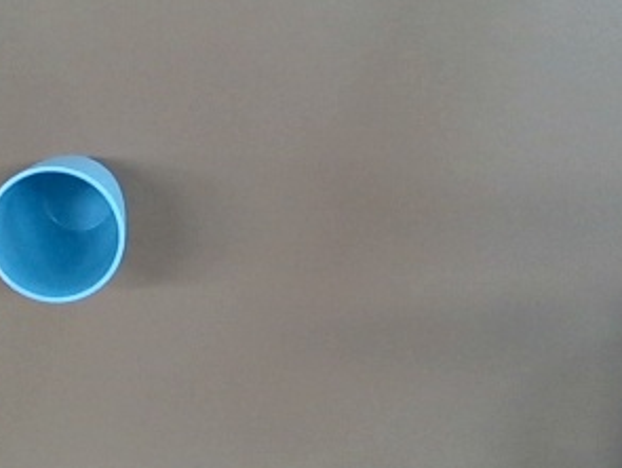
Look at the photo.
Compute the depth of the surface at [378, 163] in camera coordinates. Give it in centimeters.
55.9cm
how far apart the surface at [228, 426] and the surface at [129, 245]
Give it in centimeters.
15.4cm
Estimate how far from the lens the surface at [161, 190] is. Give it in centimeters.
54.1cm
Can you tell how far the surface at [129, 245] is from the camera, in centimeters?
54.8cm
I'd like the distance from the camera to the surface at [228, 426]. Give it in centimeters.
59.3cm
